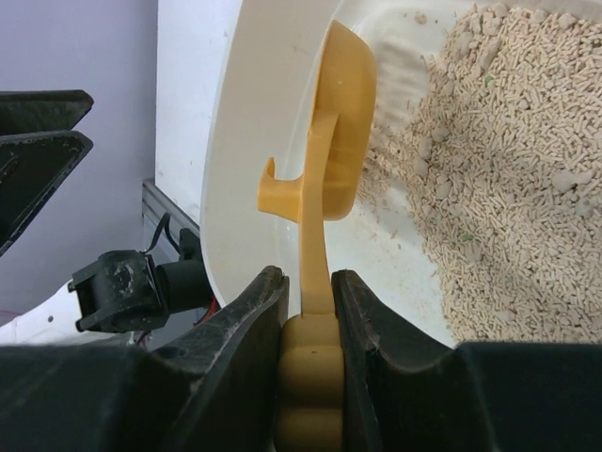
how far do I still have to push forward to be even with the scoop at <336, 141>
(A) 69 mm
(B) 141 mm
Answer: (A)
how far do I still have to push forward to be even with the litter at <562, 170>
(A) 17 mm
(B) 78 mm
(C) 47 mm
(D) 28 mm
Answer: (C)
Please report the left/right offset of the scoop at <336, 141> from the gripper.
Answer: 12 mm to the right
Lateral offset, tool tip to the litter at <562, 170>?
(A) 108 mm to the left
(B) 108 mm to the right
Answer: (B)
